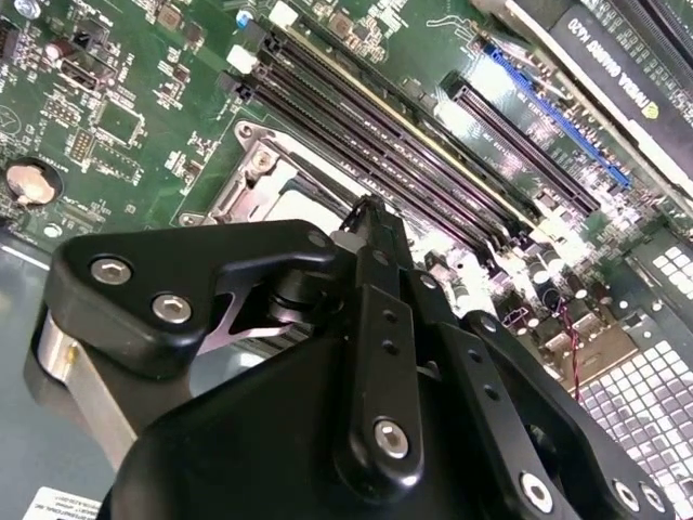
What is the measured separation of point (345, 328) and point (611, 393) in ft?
0.61

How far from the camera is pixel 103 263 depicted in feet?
0.25

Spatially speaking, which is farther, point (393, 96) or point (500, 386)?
point (393, 96)

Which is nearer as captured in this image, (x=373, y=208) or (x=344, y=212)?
(x=373, y=208)

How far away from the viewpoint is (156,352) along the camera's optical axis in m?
0.07

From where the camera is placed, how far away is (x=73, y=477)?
0.549ft

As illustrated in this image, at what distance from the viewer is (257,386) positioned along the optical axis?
72mm

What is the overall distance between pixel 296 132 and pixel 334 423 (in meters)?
0.14

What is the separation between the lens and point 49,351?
78mm

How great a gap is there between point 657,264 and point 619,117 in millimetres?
130

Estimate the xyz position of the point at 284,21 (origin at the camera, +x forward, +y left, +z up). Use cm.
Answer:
(14.3, 2.0, 7.9)

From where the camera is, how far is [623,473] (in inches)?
3.31

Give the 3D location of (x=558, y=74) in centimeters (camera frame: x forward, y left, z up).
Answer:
(10.4, -5.2, 4.4)

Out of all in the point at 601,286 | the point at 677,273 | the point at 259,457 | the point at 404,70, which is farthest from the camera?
the point at 601,286

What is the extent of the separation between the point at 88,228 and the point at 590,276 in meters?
0.27

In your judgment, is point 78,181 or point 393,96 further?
point 78,181

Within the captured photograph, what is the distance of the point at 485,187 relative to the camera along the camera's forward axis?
7.79 inches

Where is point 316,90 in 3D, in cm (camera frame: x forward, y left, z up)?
(17.3, 1.2, 6.7)

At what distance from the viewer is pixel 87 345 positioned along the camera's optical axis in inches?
2.87

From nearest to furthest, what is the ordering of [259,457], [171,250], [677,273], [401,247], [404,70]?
1. [259,457]
2. [171,250]
3. [401,247]
4. [404,70]
5. [677,273]

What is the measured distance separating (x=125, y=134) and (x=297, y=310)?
131 millimetres

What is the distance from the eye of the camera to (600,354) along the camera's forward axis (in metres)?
0.23

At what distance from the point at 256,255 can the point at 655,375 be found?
204 mm
